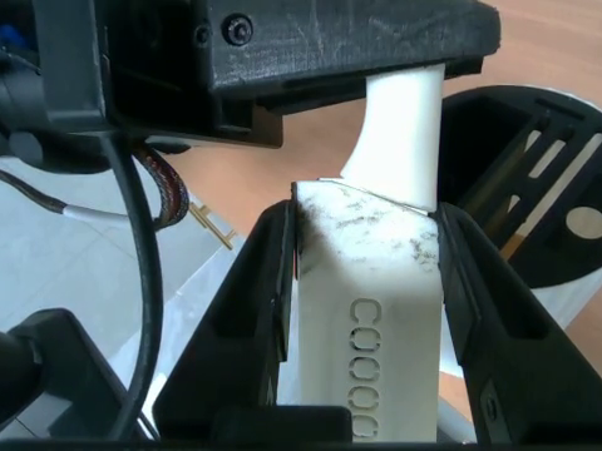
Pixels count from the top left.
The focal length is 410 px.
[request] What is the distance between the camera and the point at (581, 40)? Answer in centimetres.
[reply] It's roughly 54.4 centimetres from the lens.
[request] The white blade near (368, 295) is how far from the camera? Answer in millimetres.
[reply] It's about 130 millimetres away.
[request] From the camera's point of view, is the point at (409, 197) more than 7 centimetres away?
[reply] yes
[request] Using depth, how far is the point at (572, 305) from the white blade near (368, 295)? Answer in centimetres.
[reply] Estimated: 13.9 centimetres.
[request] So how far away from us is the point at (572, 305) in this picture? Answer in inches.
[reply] That's 7.9 inches.
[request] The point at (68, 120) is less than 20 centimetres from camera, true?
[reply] yes
